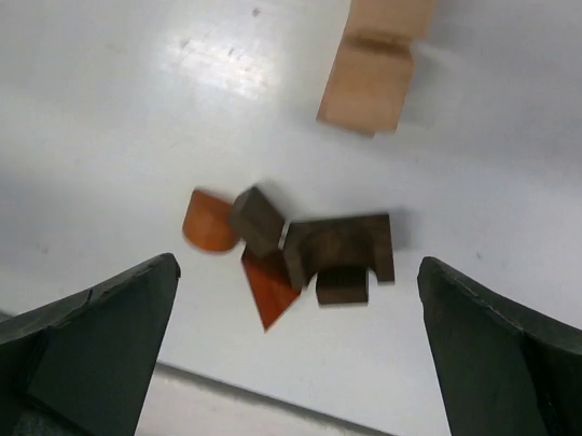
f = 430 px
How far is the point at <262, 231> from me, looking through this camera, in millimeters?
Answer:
231
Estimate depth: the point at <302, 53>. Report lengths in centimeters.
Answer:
20.4
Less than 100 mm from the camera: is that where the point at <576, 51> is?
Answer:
No.
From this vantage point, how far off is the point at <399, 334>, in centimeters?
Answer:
29.6
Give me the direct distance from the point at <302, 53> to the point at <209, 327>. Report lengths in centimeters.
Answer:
21.1
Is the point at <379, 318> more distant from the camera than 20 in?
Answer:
No.
